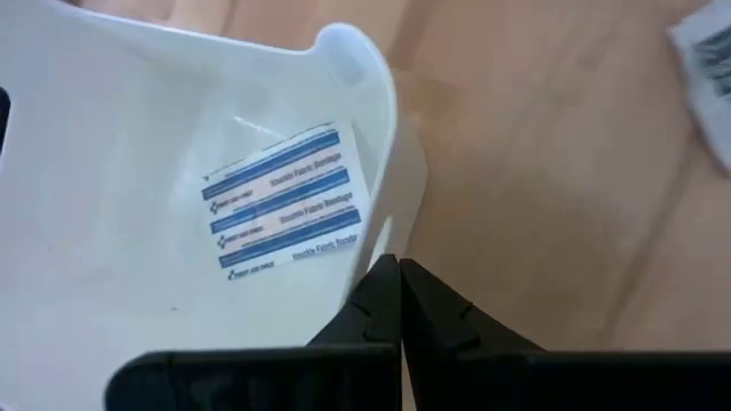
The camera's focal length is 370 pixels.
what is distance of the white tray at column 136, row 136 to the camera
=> In camera coordinates, the white tray at column 136, row 136 has a depth of 200 mm.
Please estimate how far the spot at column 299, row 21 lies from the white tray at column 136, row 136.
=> distance from the spot at column 299, row 21 to the white tray at column 136, row 136 is roughly 109 mm
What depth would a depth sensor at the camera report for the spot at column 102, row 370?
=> Looking through the camera, the spot at column 102, row 370 is about 195 mm away.
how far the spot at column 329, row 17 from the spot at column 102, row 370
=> distance from the spot at column 329, row 17 to the spot at column 102, row 370 is roughly 217 mm
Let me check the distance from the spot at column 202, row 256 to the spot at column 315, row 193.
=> Measured in 3D, the distance from the spot at column 202, row 256 to the spot at column 315, row 193 is 71 mm.
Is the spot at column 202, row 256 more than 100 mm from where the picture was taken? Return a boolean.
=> True
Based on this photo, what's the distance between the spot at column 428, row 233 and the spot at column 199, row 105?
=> Measured point to point, the spot at column 428, row 233 and the spot at column 199, row 105 are 134 mm apart.
